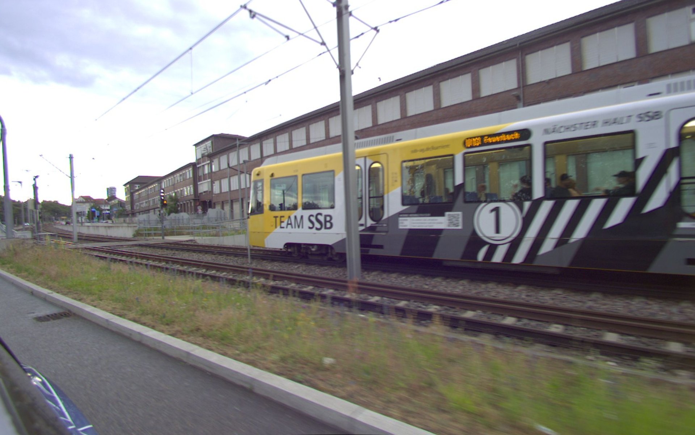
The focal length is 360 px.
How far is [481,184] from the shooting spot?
9.56 metres

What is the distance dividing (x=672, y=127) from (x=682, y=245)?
194 centimetres

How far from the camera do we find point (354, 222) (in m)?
9.85

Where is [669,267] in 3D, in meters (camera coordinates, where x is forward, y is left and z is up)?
(6.15, -5.58, -0.84)

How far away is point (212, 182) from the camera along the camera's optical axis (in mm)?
74374

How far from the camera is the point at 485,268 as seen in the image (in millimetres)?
8232

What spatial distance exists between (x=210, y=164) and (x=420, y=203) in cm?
7192

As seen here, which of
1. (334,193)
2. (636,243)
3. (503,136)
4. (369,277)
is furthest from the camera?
(334,193)

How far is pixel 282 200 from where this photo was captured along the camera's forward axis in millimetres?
13978

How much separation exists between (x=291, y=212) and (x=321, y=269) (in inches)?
119

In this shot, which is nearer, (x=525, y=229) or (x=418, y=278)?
(x=525, y=229)

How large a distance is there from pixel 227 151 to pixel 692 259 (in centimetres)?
6862

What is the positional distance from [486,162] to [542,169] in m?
3.06

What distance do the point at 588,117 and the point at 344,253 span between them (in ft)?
22.2

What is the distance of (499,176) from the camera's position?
10.3 meters

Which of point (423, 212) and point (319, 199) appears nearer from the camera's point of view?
point (423, 212)

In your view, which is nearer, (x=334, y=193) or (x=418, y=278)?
(x=418, y=278)

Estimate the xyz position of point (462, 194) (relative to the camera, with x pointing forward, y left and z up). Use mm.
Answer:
(8417, -2794, 496)

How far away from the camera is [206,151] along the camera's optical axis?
78616mm

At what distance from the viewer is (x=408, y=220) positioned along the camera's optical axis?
935 cm

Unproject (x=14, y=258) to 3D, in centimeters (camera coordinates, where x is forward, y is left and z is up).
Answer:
(1263, 1146, -144)

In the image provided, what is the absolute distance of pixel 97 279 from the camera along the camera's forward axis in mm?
8774

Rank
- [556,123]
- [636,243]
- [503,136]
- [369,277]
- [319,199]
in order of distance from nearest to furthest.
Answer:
[636,243], [556,123], [503,136], [369,277], [319,199]
